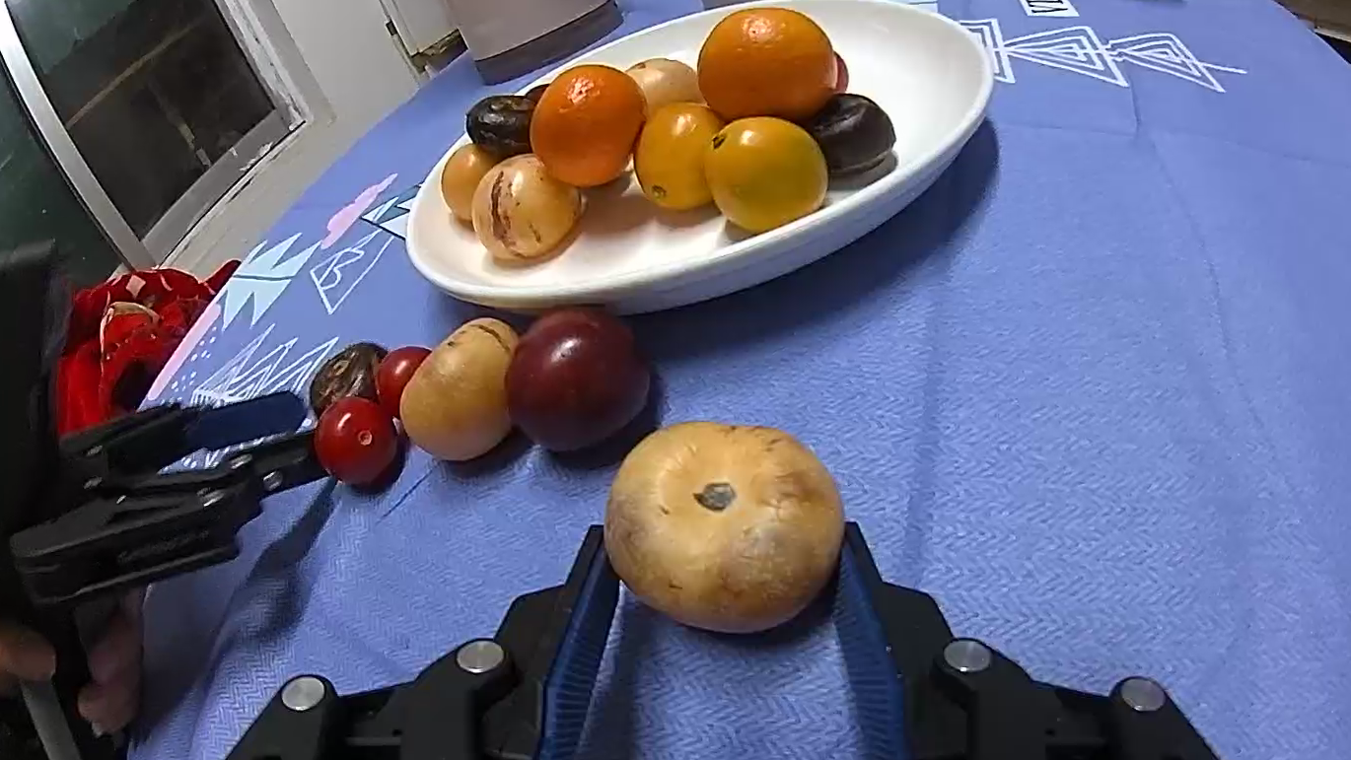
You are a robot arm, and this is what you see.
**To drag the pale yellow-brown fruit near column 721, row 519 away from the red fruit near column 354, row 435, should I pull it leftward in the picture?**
no

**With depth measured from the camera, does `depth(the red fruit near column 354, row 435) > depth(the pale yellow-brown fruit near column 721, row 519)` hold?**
yes

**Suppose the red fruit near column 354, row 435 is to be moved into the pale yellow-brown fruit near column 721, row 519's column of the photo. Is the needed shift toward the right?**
yes

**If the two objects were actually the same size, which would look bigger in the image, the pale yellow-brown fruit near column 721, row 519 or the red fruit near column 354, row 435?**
the pale yellow-brown fruit

